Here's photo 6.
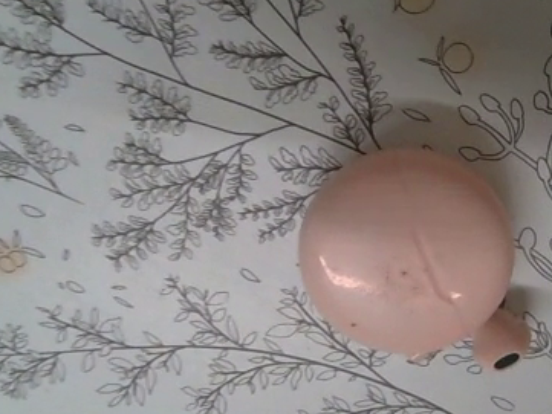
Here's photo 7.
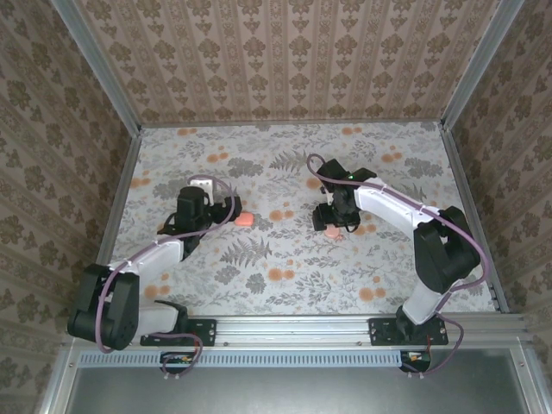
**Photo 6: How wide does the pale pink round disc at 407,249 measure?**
4.8 cm.

